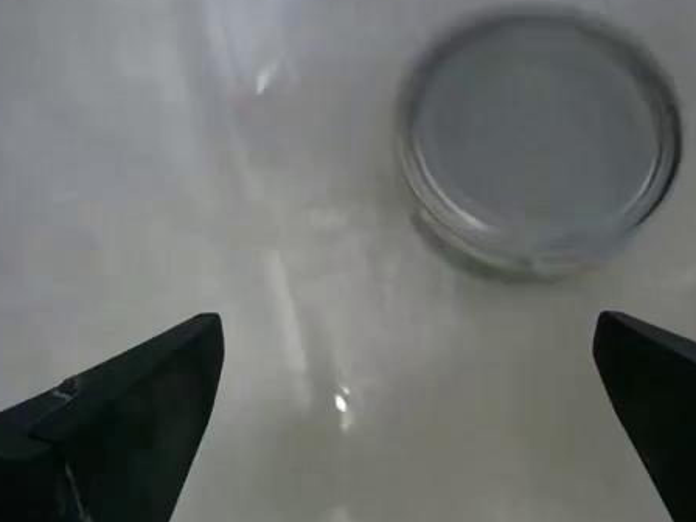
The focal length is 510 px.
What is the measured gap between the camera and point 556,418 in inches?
6.14

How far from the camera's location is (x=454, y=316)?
16.9 centimetres

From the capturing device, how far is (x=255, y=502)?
0.162m

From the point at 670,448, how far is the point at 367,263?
112 mm

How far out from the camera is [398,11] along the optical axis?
209 millimetres

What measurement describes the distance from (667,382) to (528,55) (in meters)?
0.117

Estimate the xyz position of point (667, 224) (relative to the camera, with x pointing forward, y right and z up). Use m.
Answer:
(0.168, 0.111, 0.013)

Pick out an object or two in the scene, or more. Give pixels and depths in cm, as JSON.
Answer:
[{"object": "tin", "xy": [539, 140], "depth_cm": 15.5}]

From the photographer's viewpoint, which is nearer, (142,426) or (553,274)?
(142,426)

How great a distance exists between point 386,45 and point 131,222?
0.123 m

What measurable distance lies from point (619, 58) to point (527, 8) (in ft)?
0.191

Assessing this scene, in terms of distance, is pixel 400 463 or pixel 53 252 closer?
pixel 400 463

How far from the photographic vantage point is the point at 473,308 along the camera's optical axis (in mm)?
169

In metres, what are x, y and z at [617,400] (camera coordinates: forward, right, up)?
(0.097, 0.053, -0.028)

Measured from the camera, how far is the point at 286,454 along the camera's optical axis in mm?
165

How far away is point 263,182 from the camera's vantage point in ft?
0.636

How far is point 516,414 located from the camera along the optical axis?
158mm

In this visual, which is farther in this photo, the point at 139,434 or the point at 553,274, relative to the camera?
the point at 553,274
